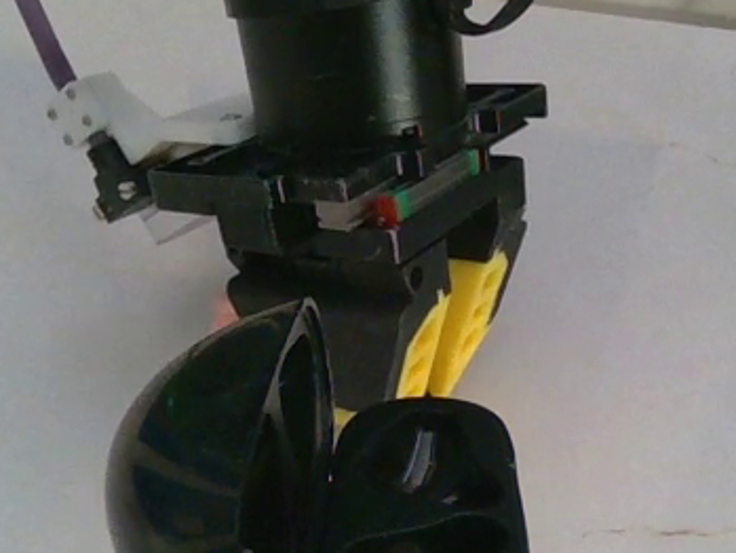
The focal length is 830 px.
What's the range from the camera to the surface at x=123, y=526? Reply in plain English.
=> The distance from the camera to the surface at x=123, y=526 is 2.7 in.
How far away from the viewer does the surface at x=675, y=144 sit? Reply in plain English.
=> Looking through the camera, the surface at x=675, y=144 is about 17.0 in away.
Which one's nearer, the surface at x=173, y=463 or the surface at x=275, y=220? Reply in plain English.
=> When the surface at x=173, y=463 and the surface at x=275, y=220 are compared by distance to the camera, the closer is the surface at x=173, y=463.
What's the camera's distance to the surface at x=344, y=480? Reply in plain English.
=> Seen from the camera, the surface at x=344, y=480 lies at a depth of 3.4 in.
